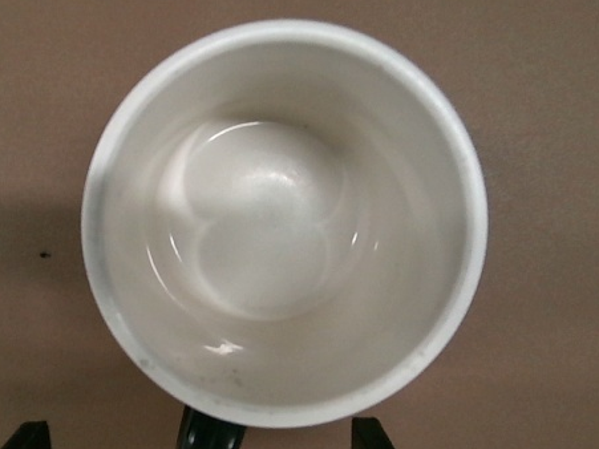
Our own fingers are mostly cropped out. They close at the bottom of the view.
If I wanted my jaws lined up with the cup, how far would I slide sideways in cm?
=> Roughly 3.0 centimetres right for the cup.
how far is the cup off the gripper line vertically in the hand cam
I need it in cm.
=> Target offset 6.9 centimetres up.
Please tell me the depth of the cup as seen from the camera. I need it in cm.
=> Roughly 20.2 centimetres.
